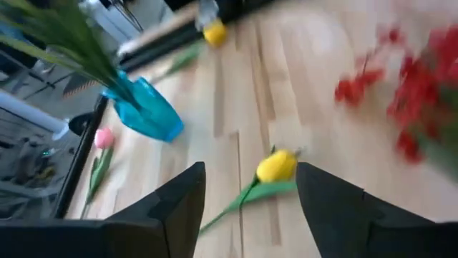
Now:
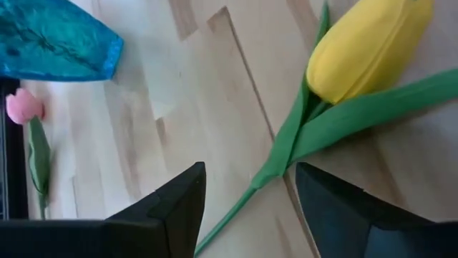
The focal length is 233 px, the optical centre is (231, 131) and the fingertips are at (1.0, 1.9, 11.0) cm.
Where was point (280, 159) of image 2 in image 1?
[238, 200]
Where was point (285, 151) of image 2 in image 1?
[242, 197]
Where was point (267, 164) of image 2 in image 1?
[233, 201]
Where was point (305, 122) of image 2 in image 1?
[252, 187]
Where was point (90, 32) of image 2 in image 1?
[169, 115]
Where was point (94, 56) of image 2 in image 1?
[166, 128]
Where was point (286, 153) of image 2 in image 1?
[242, 198]
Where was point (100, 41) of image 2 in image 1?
[172, 121]
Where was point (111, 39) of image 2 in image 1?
[178, 122]
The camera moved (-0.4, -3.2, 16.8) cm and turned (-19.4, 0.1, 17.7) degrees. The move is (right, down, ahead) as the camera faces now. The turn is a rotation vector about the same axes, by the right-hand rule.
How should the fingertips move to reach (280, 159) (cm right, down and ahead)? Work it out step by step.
In image 1: (238, 200)
Lens distortion: small
Without the rotation = (238, 200) rotated by (19.4, -0.1, -17.7) degrees = (245, 115)
Parallax in y = 115 - 159 = -44 px
Pixels from centre = 115 - 131 = -16 px
Depth = (focal length * move down - pixels from centre * move ahead) / parallax = (233 * (-3.2) - (-16) * 16.8) / (-44) = (-745.6 - (-268.8)) / (-44) = -476.8 / (-44) = 10.8 cm
Right of the camera = (x - centre x) * depth / focal length = (280 - 231) * 10.8 / 233 = 2.3 cm
Down from the camera = (y - centre y) * depth / focal length = (159 - 131) * 10.8 / 233 = 1.3 cm
Offset = (right, down, depth) - fingertips = (2.3, 1.3, 10.8) - (1.0, 1.9, 11.0) = (1.3, -0.6, -0.2) cm
If I closed now, would that point be between the fingertips? yes
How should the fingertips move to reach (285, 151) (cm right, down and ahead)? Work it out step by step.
In image 1: (242, 197)
Lens distortion: small
Without the rotation = (242, 197) rotated by (19.4, -0.1, -17.7) degrees = (248, 111)
Parallax in y = 111 - 151 = -40 px
Pixels from centre = 111 - 131 = -20 px
Depth = (focal length * move down - pixels from centre * move ahead) / parallax = (233 * (-3.2) - (-20) * 16.8) / (-40) = (-745.6 - (-336)) / (-40) = -409.6 / (-40) = 10.2 cm
Right of the camera = (x - centre x) * depth / focal length = (285 - 231) * 10.2 / 233 = 2.4 cm
Down from the camera = (y - centre y) * depth / focal length = (151 - 131) * 10.2 / 233 = 0.9 cm
Offset = (right, down, depth) - fingertips = (2.4, 0.9, 10.2) - (1.0, 1.9, 11.0) = (1.4, -1.0, -0.8) cm
If I closed now, would that point be between the fingertips? maybe
